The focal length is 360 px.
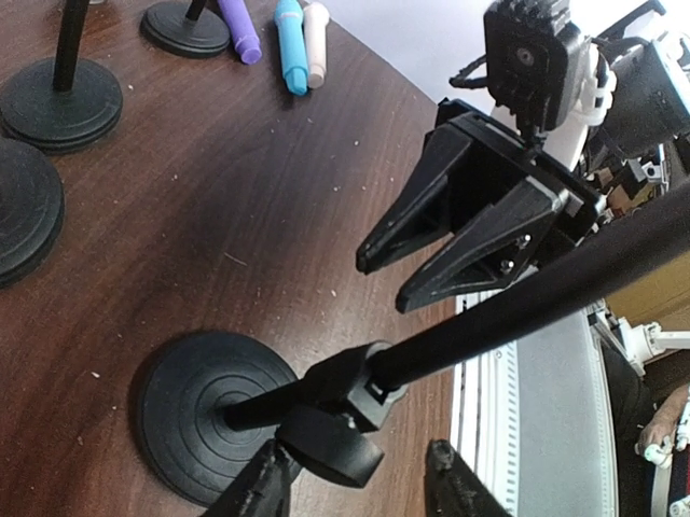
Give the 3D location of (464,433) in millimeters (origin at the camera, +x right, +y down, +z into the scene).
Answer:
(108, 163, 324)

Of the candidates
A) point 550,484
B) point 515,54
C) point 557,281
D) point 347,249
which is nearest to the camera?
point 557,281

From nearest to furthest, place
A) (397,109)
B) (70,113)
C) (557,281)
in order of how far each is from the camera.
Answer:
(557,281) < (70,113) < (397,109)

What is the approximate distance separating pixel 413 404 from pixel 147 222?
0.853 ft

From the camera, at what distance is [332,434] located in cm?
8.3

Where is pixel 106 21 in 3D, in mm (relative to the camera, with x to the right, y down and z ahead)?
(-272, -272, 268)

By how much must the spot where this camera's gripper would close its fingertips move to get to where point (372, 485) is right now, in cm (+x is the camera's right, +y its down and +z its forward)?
(1.2, 10.9, 14.7)

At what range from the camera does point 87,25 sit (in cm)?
25.0

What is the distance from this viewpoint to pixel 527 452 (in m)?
0.37

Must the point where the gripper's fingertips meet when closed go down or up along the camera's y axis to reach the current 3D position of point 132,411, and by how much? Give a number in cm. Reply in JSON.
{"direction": "down", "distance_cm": 2.8}

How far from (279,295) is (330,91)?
330mm

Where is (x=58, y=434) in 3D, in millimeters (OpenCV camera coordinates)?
(-159, 88, 136)

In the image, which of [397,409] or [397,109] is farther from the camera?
[397,109]

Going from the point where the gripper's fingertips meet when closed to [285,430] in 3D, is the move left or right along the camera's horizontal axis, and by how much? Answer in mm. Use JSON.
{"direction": "left", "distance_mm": 19}

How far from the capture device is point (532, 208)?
0.446 feet

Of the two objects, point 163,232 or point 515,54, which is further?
point 163,232

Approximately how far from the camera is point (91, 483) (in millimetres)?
135

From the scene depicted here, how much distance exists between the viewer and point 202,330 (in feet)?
0.72

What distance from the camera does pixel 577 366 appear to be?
583mm

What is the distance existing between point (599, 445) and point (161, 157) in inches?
31.54

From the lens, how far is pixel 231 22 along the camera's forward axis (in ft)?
1.20

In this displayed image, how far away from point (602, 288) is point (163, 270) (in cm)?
23.8

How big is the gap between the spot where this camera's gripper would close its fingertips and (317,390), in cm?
2.3

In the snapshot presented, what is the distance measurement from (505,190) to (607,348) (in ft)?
2.85

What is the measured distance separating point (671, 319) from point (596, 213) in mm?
2396

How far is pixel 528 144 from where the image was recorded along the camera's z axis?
153 millimetres

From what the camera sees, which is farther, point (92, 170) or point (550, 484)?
point (550, 484)
